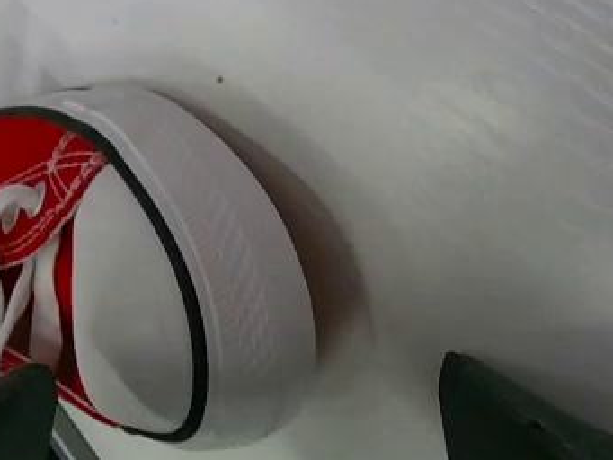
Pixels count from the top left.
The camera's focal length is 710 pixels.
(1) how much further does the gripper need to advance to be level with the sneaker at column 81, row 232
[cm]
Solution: 3.2 centimetres
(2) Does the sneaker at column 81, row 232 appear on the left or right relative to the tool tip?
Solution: Left
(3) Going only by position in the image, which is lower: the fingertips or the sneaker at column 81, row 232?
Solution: The fingertips
